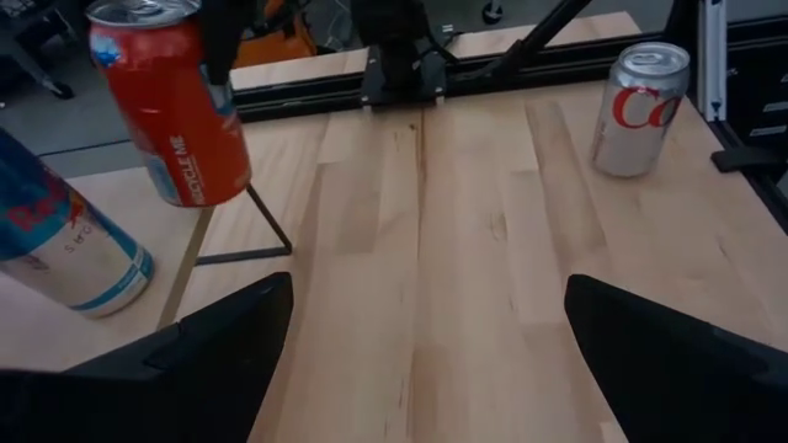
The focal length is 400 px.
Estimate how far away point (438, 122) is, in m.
0.549
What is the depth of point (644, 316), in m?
0.079
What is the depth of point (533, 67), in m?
0.565
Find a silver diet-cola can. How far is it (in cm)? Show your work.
Position in the image: (632, 110)
Opposite edges: (622, 176), (658, 41)
Span in pixels = √((658 - 622)² + (176 - 41)²) = 140 px
Actual span ≈ 13.1 cm
Depth = focal length × actual span / span in pixels = 400 × 13.1 / 140 = 37.4 cm
